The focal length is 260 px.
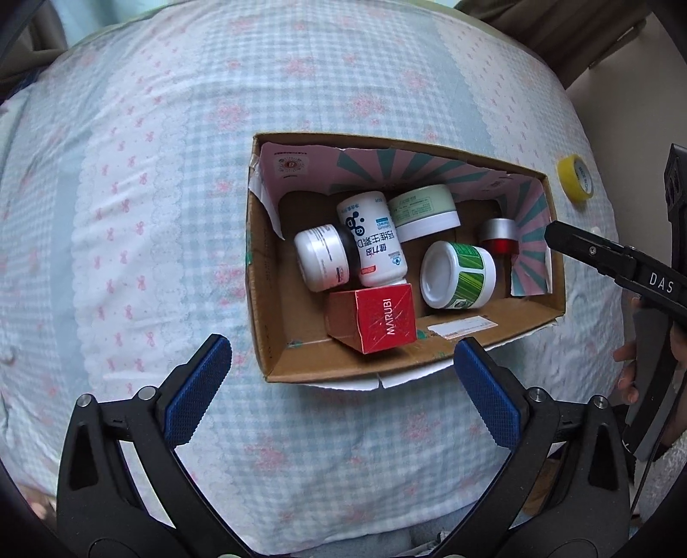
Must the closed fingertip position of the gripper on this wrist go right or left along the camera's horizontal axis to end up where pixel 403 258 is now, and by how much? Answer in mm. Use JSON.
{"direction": "right", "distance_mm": 54}

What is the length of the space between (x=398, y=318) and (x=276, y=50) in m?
0.377

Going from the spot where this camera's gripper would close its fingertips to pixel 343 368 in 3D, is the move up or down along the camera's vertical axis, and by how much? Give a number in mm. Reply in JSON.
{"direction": "down", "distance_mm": 35}

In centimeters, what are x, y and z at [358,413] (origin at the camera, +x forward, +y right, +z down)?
(25.1, 1.6, 16.1)

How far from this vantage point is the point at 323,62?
28.4cm

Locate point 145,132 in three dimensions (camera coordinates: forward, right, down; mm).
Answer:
(230, -248, -162)

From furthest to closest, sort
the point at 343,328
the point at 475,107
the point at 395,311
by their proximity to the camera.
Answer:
the point at 475,107, the point at 343,328, the point at 395,311

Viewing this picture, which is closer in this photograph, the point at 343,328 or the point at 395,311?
the point at 395,311

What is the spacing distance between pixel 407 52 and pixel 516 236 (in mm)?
327

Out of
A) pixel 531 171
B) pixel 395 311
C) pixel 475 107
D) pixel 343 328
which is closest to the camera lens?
pixel 395 311

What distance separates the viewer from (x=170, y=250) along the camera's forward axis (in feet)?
0.752

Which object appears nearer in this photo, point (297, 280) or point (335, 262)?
point (335, 262)

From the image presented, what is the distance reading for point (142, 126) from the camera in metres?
0.229

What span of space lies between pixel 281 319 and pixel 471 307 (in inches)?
7.41

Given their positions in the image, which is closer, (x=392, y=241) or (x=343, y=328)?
(x=343, y=328)

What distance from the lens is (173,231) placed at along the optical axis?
0.231m

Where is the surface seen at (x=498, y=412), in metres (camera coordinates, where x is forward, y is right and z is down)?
(0.067, 0.051, 0.050)

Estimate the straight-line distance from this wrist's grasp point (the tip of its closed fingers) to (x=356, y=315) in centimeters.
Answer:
2.9

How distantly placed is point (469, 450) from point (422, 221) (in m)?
0.316

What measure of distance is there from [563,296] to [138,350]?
18.51 inches

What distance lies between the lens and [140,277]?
0.717ft

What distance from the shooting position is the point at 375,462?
0.244 metres

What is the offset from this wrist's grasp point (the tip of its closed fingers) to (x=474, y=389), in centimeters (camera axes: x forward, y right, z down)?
(-4.5, 5.1, 1.5)

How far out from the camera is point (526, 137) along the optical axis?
0.351m

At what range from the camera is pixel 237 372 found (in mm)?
232

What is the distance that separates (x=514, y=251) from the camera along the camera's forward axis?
268 millimetres

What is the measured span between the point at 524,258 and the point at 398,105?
253 mm
